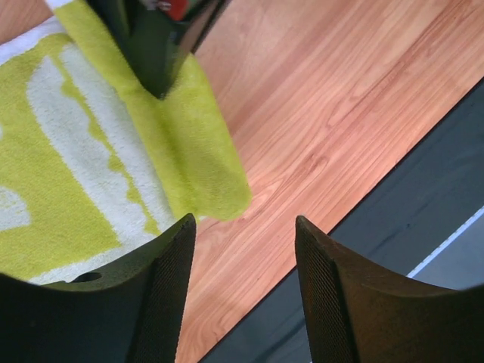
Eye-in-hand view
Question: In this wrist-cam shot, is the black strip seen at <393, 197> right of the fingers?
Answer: Yes

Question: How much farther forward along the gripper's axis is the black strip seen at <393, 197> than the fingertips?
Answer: 7.4 centimeters more.

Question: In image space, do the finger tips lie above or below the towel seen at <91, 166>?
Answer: The finger tips appear below the towel seen at <91, 166> in the image.

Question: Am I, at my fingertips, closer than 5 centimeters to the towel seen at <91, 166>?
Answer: No

